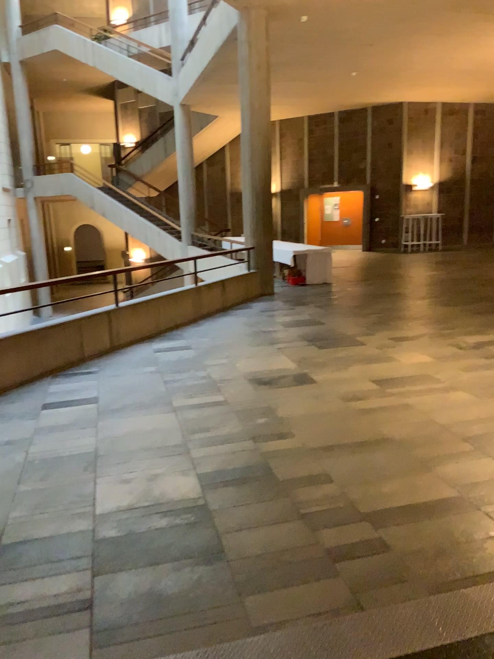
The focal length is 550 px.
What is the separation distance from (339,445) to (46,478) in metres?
1.86

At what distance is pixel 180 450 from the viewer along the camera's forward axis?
3.64 m

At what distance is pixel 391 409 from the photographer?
167 inches

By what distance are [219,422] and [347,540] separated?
167 centimetres

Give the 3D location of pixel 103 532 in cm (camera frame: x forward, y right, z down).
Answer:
(273, -72, 105)

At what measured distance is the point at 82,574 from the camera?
7.97ft

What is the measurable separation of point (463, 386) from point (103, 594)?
3477 mm

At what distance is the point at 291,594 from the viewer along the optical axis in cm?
227

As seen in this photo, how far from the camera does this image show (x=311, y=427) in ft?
12.9

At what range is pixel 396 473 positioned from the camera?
10.6 feet

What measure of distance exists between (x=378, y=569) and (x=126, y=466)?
5.56 ft

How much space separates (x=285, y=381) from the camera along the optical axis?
4.98 m

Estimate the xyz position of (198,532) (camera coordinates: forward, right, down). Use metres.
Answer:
(2.72, -0.24, 1.05)

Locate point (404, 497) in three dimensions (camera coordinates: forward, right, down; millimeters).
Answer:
(2979, 861, 951)

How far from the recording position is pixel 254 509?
9.54 feet

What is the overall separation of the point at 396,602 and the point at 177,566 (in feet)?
3.13

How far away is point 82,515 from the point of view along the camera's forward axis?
2902 millimetres
